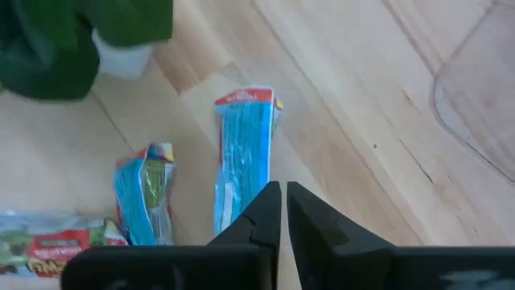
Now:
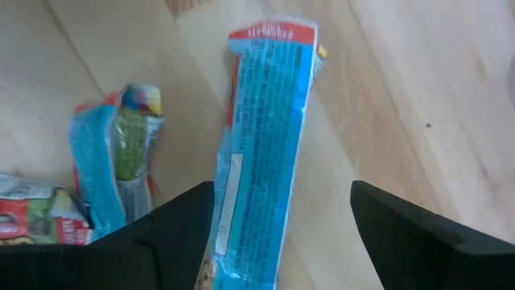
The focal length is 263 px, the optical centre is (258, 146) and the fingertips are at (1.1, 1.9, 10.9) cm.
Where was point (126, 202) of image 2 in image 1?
[154, 223]
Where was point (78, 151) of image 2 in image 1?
[120, 191]
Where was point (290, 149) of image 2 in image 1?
[263, 175]
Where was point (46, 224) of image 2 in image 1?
[100, 244]
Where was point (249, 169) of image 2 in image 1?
[239, 193]
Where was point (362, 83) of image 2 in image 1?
[318, 123]
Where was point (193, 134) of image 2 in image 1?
[198, 173]
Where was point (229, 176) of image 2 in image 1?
[225, 199]
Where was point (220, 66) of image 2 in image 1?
[213, 124]
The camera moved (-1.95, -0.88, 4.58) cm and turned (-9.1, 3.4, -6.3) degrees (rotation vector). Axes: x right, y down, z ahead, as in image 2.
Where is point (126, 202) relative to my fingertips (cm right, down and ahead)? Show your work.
Match in image 1: (154, 223)
Lens distortion: small
With the camera's turn undone = (154, 223) rotated by (9.1, -3.4, 6.3) degrees = (133, 168)
Disparity in y = 168 - 202 = -34 px
Pixels from centre = 168 - 146 = 22 px
Depth = (focal length · move down - pixels from centre · move ahead) / disparity = (263 · (-0.88) - 22 · 4.58) / (-34) = (-231.44 - 100.76) / (-34) = -332.2 / (-34) = 9.8 cm
Right of the camera = (x - centre x) · depth / focal length = (126 - 258) · 9.8 / 263 = -4.9 cm
Down from the camera = (y - centre y) · depth / focal length = (202 - 146) · 9.8 / 263 = 2.1 cm
From the fingertips = (right, down, depth) - fingertips = (-4.9, 2.1, 9.8) - (1.1, 1.9, 10.9) = (-6.0, 0.2, -1.1) cm
Between the fingers? no
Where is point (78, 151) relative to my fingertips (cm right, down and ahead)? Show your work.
Match in image 1: (120, 191)
Lens distortion: small
With the camera's turn undone = (120, 191) rotated by (9.1, -3.4, 6.3) degrees = (99, 133)
Disparity in x = 99 - 78 = 21 px
Pixels from centre = 99 - 258 = -159 px
Depth = (focal length · move right - pixels from centre · move ahead) / disparity = (263 · (-1.95) - (-159) · 4.58) / 21 = (-512.85 - (-728.22)) / 21 = 215.37 / 21 = 10.3 cm
Right of the camera = (x - centre x) · depth / focal length = (78 - 258) · 10.3 / 263 = -7.0 cm
Down from the camera = (y - centre y) · depth / focal length = (151 - 146) · 10.3 / 263 = 0.2 cm
From the fingertips = (right, down, depth) - fingertips = (-7.0, 0.2, 10.3) - (1.1, 1.9, 10.9) = (-8.1, -1.7, -0.6) cm
Between the fingers? no
